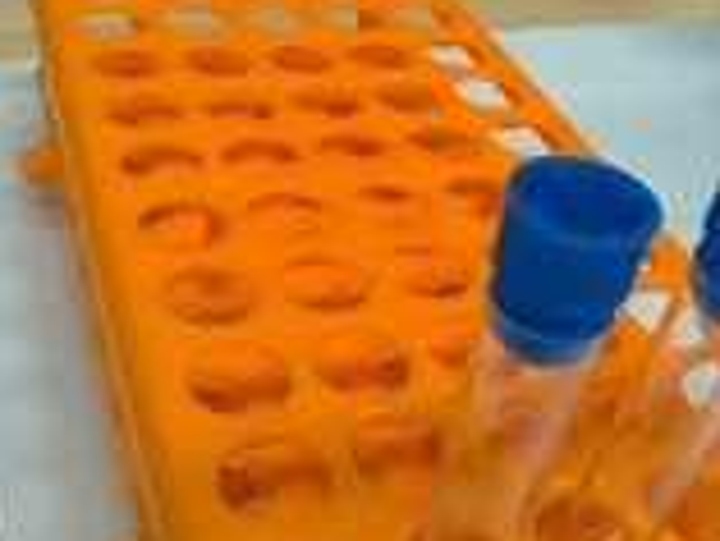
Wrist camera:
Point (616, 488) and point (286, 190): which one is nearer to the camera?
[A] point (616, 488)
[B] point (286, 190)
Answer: A
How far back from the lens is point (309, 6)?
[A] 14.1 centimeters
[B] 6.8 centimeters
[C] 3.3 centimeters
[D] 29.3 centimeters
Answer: D
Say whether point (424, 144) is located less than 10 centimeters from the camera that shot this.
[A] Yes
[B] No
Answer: B
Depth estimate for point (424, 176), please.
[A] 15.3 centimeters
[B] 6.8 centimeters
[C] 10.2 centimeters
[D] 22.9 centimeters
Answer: D
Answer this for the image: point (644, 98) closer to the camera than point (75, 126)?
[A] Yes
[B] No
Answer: B
